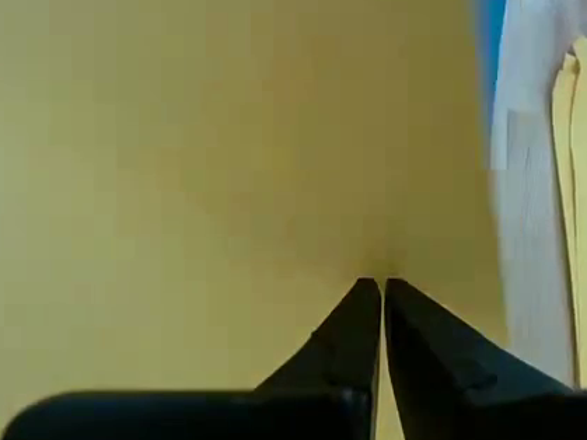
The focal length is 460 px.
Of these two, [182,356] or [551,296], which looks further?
[551,296]

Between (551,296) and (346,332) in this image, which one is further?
(551,296)

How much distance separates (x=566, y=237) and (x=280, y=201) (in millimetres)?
136

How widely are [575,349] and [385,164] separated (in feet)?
0.392

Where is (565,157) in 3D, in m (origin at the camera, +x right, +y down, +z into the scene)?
(0.130, -0.030, 0.205)

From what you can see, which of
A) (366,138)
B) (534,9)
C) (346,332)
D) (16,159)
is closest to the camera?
(346,332)

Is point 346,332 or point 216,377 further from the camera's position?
point 216,377

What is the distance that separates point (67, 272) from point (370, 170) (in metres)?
0.105

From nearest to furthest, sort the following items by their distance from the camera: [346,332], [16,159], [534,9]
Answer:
[346,332] < [16,159] < [534,9]

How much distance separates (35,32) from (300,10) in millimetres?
88

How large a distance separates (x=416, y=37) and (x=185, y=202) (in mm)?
115

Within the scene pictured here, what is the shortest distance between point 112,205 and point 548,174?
0.603 feet

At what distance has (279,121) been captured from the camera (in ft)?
0.537

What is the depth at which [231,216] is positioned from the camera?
155 millimetres

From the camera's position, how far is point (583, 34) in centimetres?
22.5

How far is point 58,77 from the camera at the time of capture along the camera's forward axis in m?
0.149

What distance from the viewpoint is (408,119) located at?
0.178 meters

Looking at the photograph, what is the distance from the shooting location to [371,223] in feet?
0.552

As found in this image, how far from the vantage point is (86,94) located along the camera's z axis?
0.150 meters

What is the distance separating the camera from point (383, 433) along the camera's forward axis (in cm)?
15.5

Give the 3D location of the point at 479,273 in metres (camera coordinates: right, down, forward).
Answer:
(0.077, 0.022, 0.180)

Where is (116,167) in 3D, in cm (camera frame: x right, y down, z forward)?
(-5.5, -1.6, 14.8)

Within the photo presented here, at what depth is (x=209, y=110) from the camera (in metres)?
0.158
